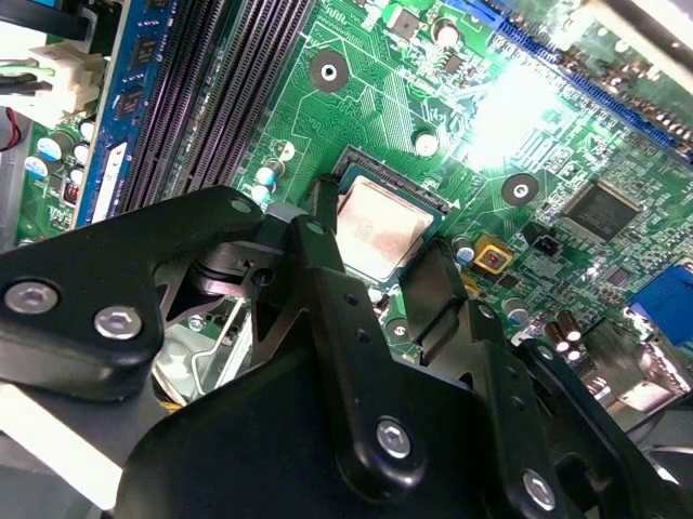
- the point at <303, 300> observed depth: 9.2 centimetres
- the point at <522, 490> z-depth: 6.7 centimetres
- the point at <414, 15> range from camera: 12.1 centimetres
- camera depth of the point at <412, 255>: 15.7 centimetres
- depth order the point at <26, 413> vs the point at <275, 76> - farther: the point at <275, 76>
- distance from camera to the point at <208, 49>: 12.6 centimetres
